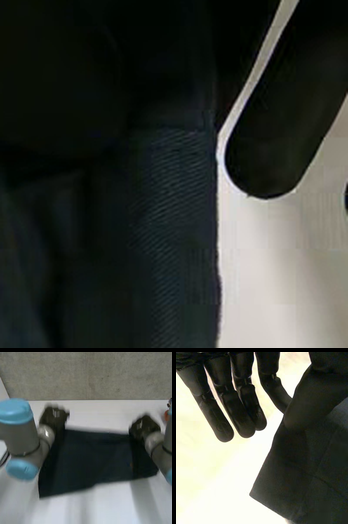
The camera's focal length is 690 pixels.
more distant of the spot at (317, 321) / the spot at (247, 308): the spot at (317, 321)
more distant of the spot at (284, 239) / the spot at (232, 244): the spot at (284, 239)
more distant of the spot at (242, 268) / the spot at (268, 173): the spot at (242, 268)
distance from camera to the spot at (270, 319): 51.6 centimeters
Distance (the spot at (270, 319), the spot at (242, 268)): 4.9 centimeters
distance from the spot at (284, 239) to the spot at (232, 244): 10.5 centimeters
